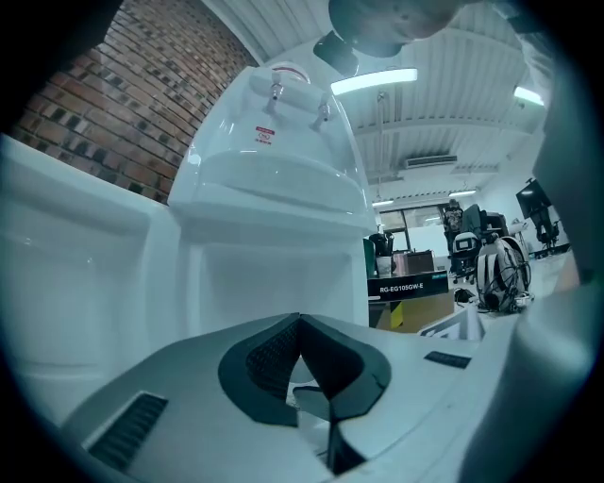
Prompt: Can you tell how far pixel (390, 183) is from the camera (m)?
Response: 3.451 metres.

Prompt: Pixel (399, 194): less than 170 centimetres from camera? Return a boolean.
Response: False

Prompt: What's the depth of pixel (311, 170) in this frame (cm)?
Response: 14.1 centimetres.

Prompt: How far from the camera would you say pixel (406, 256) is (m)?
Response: 3.399 metres.

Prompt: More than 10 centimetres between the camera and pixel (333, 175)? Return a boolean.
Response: True

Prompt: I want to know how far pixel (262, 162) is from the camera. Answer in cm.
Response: 12.6 centimetres.

